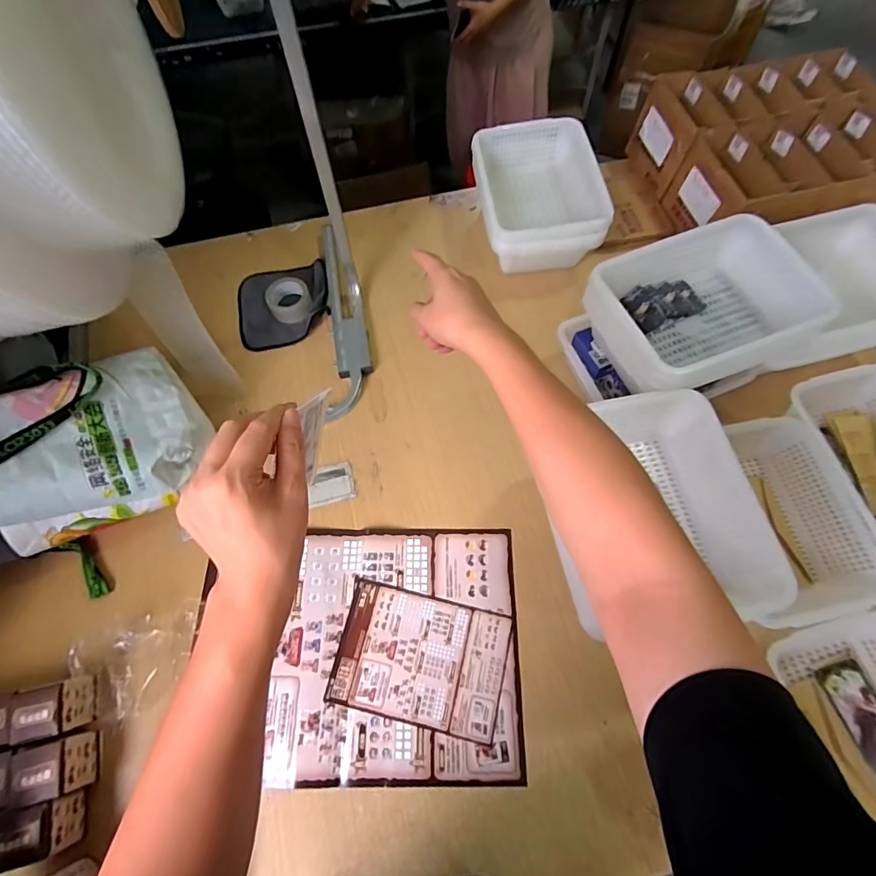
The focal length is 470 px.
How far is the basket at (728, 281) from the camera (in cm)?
86.9
